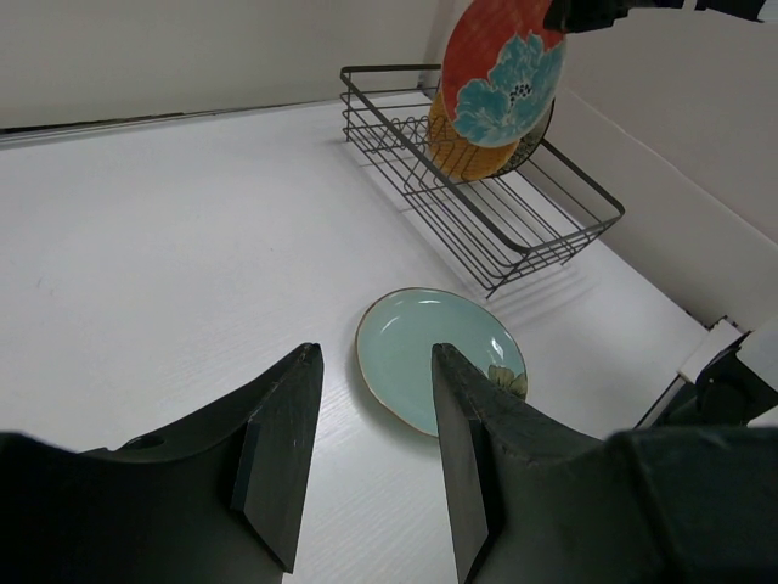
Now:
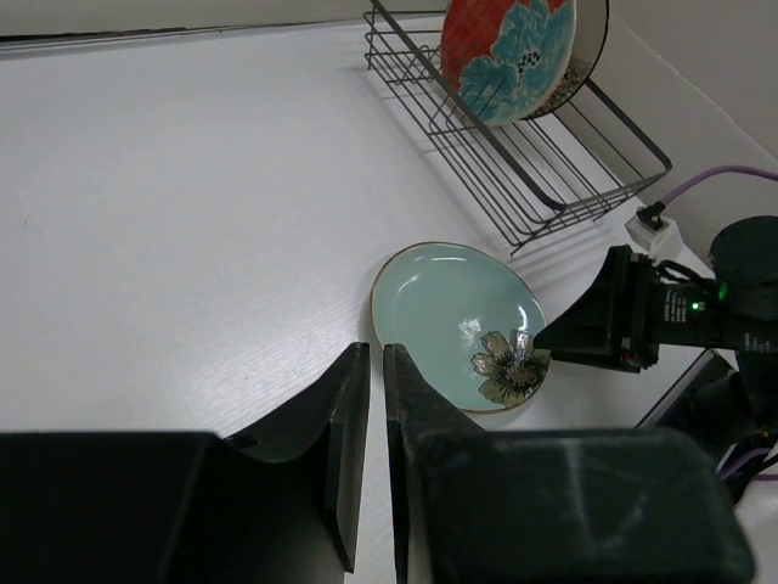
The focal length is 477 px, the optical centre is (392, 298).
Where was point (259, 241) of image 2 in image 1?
[251, 294]
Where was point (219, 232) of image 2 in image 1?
[214, 288]
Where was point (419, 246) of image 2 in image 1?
[399, 292]
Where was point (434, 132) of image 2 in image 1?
[409, 192]
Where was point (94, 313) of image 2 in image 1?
[99, 363]
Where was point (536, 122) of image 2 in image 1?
[502, 179]
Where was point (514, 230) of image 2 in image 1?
[487, 275]
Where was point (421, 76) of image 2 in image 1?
[394, 144]
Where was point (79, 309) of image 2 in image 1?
[86, 360]
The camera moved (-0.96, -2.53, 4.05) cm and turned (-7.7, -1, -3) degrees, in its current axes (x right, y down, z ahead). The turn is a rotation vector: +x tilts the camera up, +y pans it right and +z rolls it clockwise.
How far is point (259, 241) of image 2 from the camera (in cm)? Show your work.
In image 1: (251, 294)
Lens distortion: small
Corrected for the turn = (251, 294) rotated by (7.7, 1, 3) degrees = (261, 222)
Disparity in y = 222 - 241 = -19 px
Pixels from centre = 222 - 298 = -76 px
Depth = (focal length * move down - pixels from centre * move ahead) / disparity = (477 * (-2.53) - (-76) * 4.05) / (-19) = (-1206.81 - (-307.8)) / (-19) = -899.01 / (-19) = 47.3 cm
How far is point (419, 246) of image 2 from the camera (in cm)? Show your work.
In image 1: (399, 292)
Lens distortion: small
Corrected for the turn = (399, 292) rotated by (7.7, 1, 3) degrees = (409, 228)
Disparity in y = 228 - 246 = -18 px
Pixels from centre = 228 - 298 = -70 px
Depth = (focal length * move down - pixels from centre * move ahead) / disparity = (477 * (-2.53) - (-70) * 4.05) / (-18) = (-1206.81 - (-283.5)) / (-18) = -923.31 / (-18) = 51.3 cm
